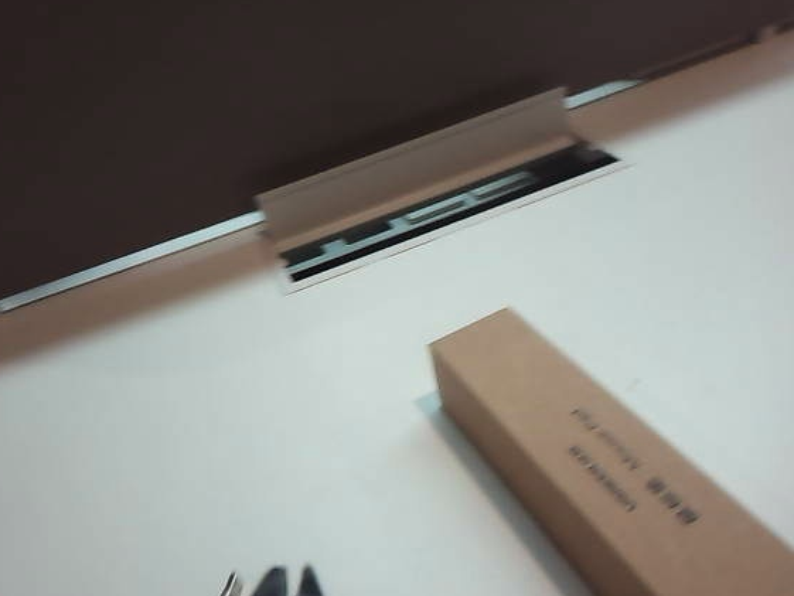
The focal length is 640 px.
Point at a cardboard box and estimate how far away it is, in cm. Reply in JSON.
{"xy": [687, 569], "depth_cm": 28.5}
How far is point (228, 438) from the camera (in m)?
0.494
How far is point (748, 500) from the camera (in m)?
0.371
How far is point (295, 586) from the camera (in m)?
0.390
